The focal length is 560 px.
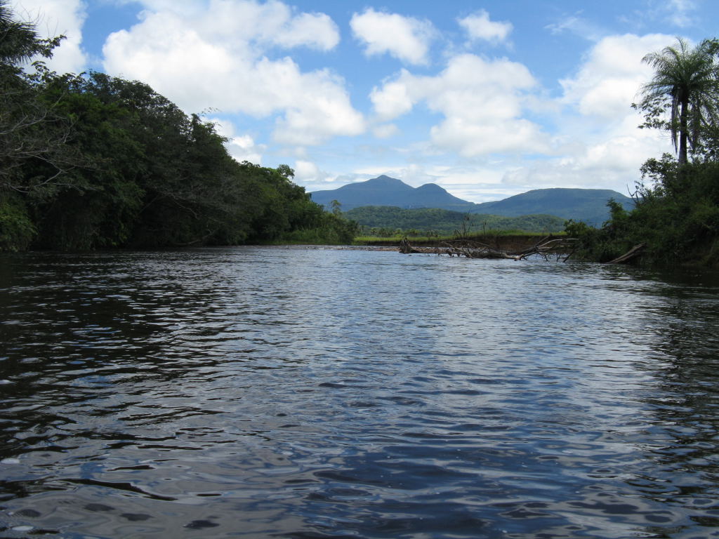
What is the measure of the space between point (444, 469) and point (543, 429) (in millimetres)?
1652

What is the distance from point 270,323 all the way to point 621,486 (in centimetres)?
990

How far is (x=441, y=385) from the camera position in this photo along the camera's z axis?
7844 millimetres

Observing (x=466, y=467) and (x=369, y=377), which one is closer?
(x=466, y=467)

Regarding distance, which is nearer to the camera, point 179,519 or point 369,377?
point 179,519

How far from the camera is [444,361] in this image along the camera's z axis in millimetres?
9430

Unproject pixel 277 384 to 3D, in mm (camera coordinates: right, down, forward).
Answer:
(-1136, 1594, 7809)

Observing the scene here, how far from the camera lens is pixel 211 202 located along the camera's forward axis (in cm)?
6688

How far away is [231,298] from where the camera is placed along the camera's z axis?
1862cm

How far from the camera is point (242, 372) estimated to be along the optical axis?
848cm

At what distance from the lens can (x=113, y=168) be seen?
51.4 metres

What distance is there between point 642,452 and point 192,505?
4.18 m

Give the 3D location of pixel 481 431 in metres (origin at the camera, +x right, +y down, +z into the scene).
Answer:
(1.29, 1.72, 5.94)

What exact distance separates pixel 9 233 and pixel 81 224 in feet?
34.2

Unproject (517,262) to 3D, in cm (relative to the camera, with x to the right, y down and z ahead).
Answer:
(1539, -72, 5466)

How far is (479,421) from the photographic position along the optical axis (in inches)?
248

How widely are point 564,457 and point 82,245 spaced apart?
54.0m

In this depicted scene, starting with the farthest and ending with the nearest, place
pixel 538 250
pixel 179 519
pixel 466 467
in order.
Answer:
pixel 538 250, pixel 466 467, pixel 179 519

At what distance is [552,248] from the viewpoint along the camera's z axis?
2276 inches

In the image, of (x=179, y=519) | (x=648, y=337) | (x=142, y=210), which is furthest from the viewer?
(x=142, y=210)

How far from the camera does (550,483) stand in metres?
4.73

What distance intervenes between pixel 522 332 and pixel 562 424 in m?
6.56

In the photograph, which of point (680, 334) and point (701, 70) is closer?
point (680, 334)
